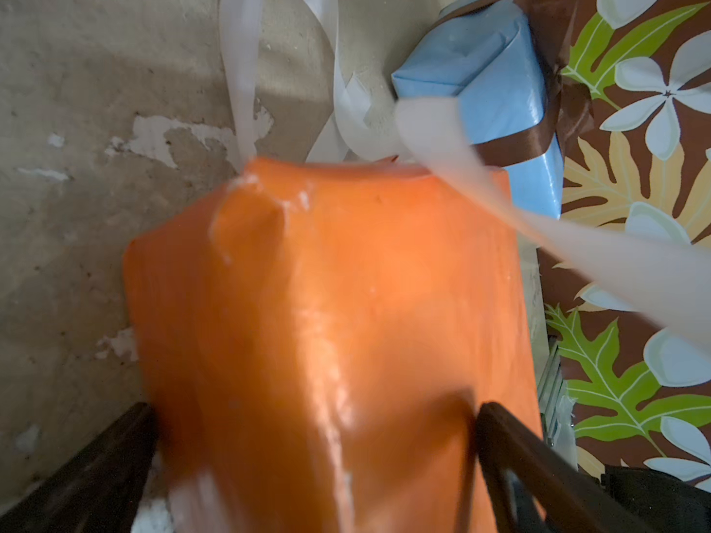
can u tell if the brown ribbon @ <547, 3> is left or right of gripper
right

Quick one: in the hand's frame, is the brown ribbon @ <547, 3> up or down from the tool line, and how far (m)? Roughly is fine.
0.12 metres up

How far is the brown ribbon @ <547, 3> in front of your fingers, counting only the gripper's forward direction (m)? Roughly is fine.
roughly 0.16 metres

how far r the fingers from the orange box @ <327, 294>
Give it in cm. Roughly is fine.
roughly 6 centimetres

